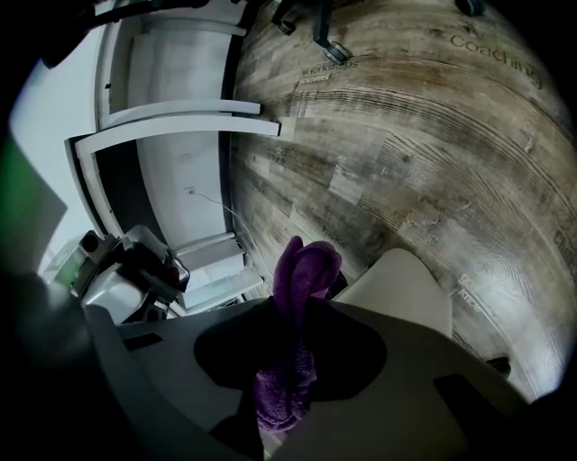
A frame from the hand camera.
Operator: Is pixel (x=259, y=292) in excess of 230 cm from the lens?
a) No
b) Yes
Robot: a
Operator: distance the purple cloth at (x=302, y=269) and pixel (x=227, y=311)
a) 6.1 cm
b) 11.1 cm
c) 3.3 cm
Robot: a
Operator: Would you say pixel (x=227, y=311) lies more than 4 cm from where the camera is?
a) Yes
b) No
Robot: a
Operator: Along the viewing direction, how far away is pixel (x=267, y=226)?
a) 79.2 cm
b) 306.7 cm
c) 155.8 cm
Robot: a
